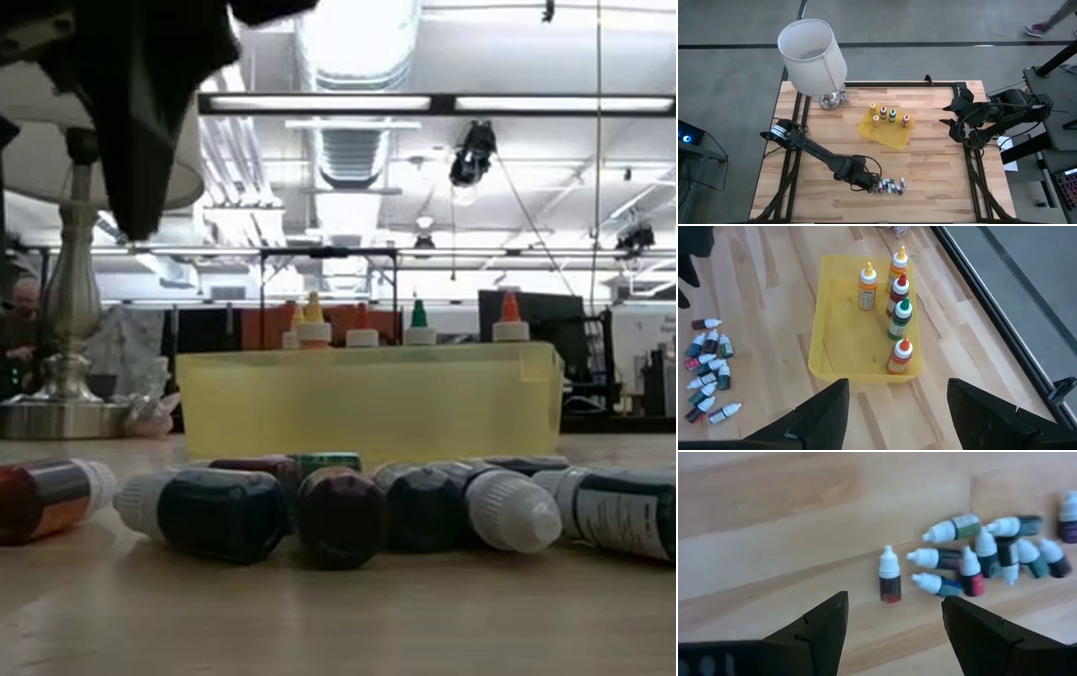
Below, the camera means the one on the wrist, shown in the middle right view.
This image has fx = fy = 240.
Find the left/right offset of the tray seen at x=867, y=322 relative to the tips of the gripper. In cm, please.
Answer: left 3.9
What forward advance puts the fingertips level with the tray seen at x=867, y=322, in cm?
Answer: 39.1
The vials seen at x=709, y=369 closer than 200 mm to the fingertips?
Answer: Nope.
